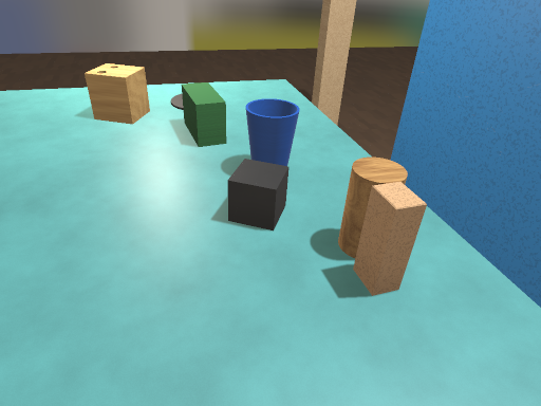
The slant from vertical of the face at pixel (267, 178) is 90 deg.
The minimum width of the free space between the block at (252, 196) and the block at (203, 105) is 0.15 m.
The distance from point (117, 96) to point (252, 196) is 0.35 m.
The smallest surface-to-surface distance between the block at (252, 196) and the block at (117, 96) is 0.28 m.
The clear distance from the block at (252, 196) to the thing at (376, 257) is 0.09 m.
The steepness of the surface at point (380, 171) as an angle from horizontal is 0 deg.
